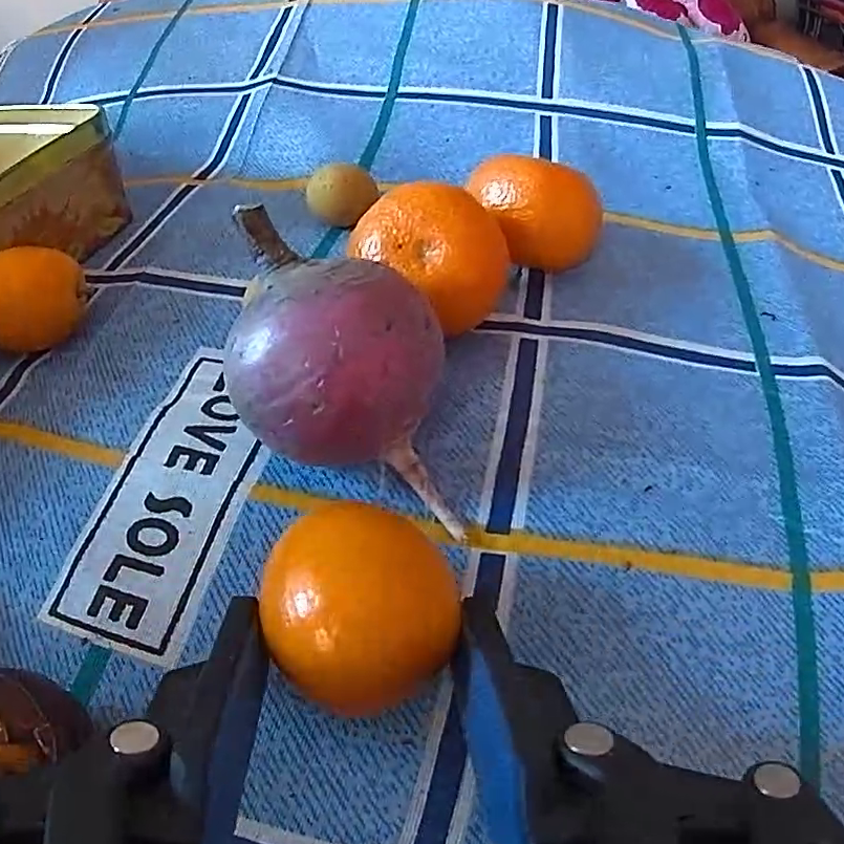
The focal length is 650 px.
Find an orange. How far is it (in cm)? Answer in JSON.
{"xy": [361, 614], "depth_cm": 9.8}
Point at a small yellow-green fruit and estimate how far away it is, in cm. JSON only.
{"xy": [338, 193], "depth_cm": 22.4}
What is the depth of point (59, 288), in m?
0.182
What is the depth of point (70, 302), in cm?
18.6
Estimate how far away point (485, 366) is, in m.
0.178
